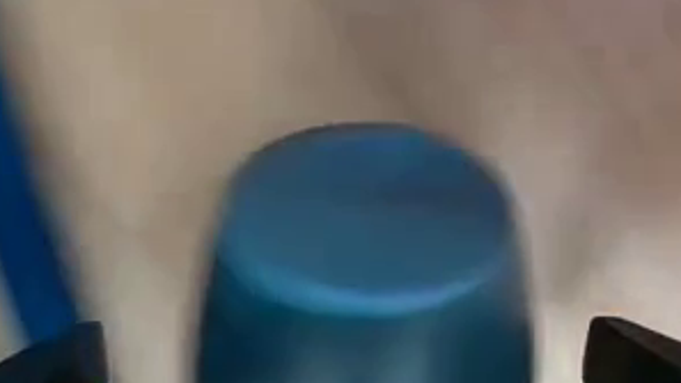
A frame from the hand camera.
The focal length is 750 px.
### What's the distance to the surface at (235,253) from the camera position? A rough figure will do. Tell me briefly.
Approximately 94 mm.

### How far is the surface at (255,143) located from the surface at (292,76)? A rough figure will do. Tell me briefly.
About 12 mm apart.

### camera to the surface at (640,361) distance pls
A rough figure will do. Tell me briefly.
That's 94 mm.

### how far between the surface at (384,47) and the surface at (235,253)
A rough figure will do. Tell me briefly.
Best guess: 34 mm.

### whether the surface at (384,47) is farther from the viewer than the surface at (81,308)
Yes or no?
No.

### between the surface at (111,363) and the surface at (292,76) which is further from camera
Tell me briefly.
The surface at (111,363) sits farther back.

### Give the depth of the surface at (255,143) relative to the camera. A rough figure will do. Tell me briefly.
It's about 110 mm away.

